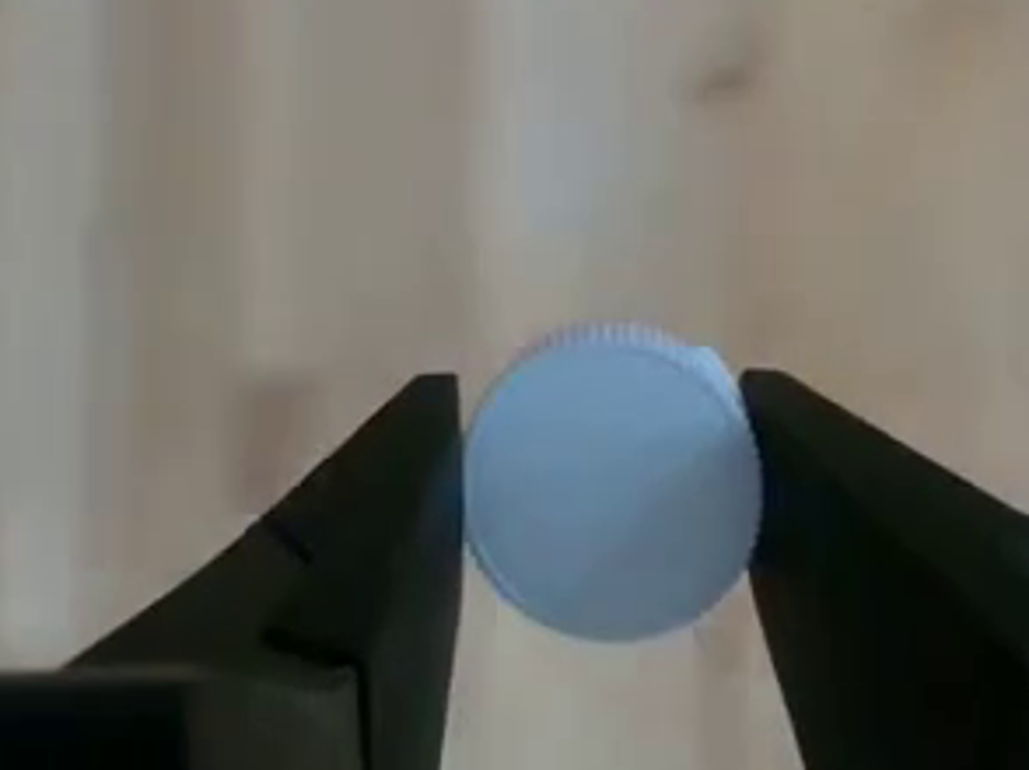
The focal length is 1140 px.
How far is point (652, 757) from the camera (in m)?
0.18
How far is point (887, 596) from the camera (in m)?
0.08
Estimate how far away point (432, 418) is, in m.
0.09
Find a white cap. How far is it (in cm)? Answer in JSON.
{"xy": [614, 491], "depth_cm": 9.1}
